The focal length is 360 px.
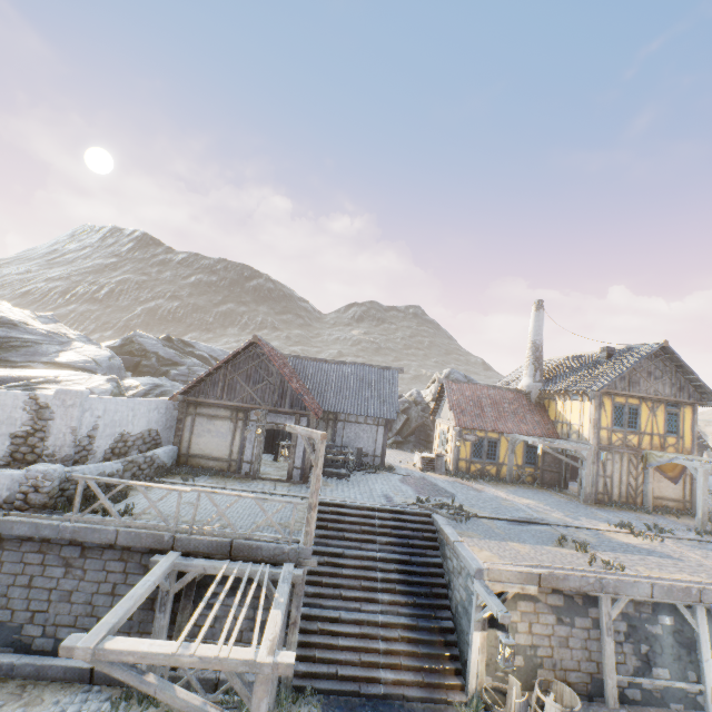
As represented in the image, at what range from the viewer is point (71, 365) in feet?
69.7

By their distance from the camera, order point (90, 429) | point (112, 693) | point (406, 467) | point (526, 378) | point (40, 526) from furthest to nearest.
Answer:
point (526, 378)
point (406, 467)
point (90, 429)
point (40, 526)
point (112, 693)

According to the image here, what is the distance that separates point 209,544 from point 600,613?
1065 cm

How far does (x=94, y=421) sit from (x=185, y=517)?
4.38m

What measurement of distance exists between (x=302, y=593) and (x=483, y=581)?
4.75m

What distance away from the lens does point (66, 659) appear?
27.7 ft

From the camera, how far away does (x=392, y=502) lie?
14383mm

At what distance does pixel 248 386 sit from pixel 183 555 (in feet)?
23.7

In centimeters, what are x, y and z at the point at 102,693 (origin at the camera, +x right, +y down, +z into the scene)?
(-576, 768, 810)

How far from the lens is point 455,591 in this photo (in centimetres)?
1064

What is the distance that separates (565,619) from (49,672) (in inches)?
505

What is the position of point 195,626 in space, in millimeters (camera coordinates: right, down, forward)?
(-3997, 6735, 8852)

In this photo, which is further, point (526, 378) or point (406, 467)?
point (526, 378)

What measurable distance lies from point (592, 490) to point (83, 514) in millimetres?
21877

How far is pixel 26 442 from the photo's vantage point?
10.3 meters

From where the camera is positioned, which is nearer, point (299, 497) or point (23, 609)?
point (23, 609)

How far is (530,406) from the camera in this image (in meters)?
23.4

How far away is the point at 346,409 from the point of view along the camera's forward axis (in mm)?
20250

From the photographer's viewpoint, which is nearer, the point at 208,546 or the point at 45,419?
the point at 208,546

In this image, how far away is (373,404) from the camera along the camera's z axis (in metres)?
20.8

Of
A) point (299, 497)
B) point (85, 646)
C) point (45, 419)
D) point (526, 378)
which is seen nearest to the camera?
point (85, 646)

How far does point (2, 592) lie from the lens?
870 cm

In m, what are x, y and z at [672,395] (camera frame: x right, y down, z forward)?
(17.11, 2.14, 19.25)
